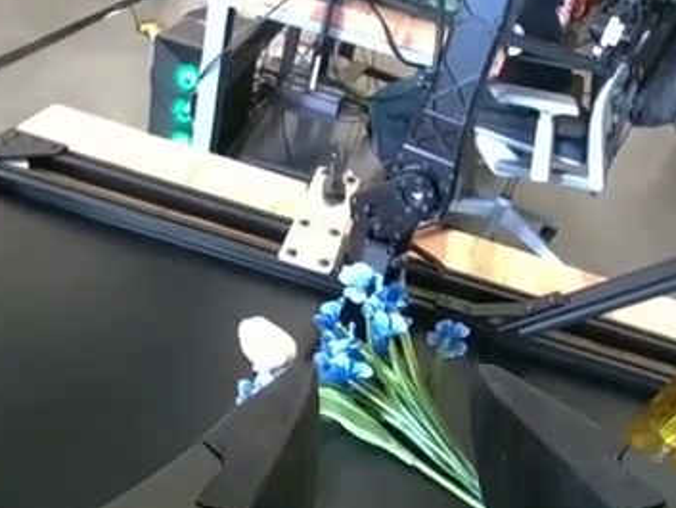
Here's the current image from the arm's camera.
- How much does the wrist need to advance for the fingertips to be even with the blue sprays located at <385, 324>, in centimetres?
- 33.4 centimetres.
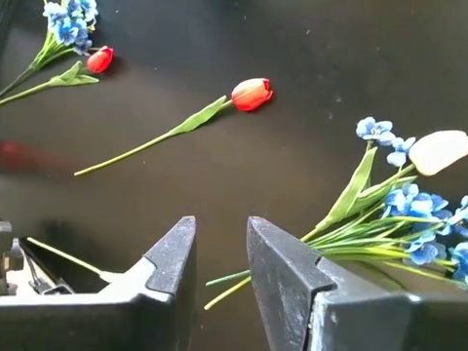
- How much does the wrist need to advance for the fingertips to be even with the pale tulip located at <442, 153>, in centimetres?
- 19.1 centimetres.
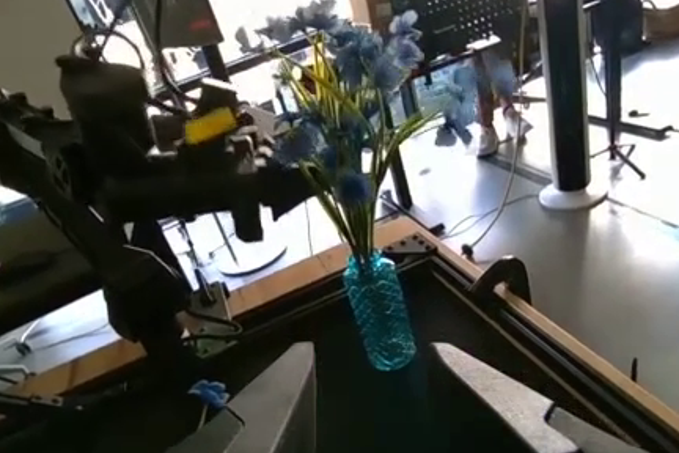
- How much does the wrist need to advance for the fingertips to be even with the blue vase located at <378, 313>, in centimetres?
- 38.5 centimetres.
